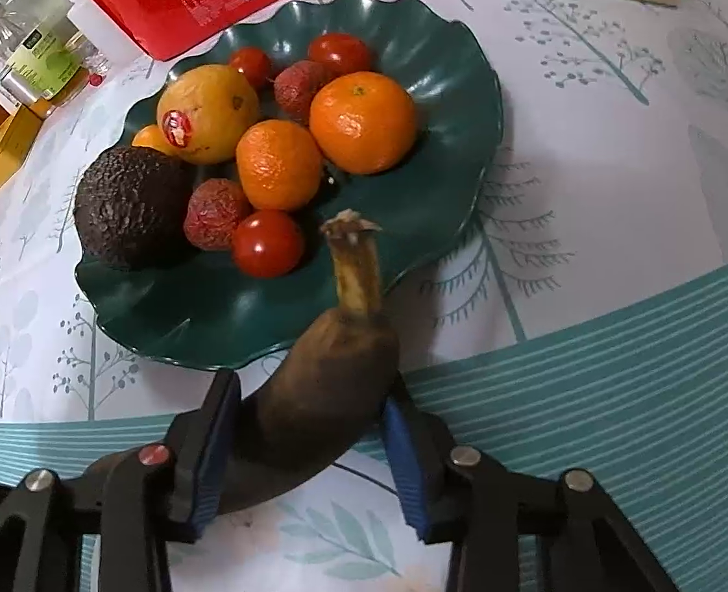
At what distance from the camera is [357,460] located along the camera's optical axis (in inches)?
5.11

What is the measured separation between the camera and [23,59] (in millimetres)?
282

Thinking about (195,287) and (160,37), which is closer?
(195,287)

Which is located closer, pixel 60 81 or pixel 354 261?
pixel 354 261

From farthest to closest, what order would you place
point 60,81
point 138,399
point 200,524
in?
point 60,81
point 138,399
point 200,524

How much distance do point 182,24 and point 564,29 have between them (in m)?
0.306

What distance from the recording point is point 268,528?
4.99 inches

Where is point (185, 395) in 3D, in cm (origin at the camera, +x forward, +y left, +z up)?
(15.7, 7.7, -4.5)

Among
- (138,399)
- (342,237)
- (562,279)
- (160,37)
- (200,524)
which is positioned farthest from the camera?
(160,37)

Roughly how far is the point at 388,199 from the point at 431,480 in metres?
0.113

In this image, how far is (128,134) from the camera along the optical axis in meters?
0.218

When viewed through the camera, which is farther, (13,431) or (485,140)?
(13,431)

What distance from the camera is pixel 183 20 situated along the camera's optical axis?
0.259m

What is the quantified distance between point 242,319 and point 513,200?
0.118 meters

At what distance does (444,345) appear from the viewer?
13.7 centimetres

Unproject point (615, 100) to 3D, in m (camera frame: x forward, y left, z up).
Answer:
(0.151, -0.129, 0.093)

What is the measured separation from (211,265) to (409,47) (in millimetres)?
152

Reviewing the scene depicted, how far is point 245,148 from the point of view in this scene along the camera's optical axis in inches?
5.67

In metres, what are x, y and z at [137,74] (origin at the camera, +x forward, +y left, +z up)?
(0.313, 0.227, 0.229)

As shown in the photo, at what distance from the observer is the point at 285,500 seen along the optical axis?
13.0 centimetres

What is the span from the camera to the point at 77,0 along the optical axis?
25.3 centimetres

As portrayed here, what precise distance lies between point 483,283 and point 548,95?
4.20 inches

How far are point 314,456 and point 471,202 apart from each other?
0.093 metres
